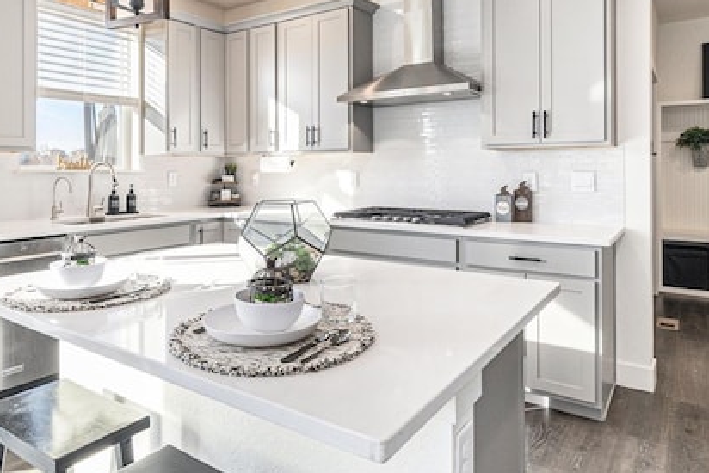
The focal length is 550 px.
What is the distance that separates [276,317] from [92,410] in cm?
80

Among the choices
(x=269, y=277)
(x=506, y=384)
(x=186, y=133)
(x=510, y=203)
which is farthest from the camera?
(x=186, y=133)

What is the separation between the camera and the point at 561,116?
311 cm

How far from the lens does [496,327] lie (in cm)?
123

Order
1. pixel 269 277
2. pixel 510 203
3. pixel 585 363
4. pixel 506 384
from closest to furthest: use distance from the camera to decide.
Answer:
pixel 269 277 < pixel 506 384 < pixel 585 363 < pixel 510 203

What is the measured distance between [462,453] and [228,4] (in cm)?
456

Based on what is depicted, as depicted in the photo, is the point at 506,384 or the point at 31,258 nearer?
the point at 506,384

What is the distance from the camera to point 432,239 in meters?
3.20

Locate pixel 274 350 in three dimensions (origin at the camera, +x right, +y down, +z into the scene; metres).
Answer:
(-0.15, 0.21, 1.06)

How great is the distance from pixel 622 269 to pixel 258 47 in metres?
3.00

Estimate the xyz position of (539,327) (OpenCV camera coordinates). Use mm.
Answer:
(972, 472, 3031)

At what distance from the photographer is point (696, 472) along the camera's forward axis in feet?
8.06

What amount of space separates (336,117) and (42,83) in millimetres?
2020

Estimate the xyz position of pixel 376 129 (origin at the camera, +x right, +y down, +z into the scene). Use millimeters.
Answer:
(157, -811, 4109)

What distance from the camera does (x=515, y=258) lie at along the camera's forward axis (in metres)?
3.00

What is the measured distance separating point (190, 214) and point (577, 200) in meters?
2.65

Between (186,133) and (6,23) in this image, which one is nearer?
(6,23)

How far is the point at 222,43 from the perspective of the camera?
446 centimetres

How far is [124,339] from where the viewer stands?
1.12m

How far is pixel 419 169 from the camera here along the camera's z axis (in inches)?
155

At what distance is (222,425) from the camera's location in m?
1.53

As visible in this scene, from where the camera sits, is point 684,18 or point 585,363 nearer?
point 585,363

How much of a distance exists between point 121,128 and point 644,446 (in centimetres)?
386
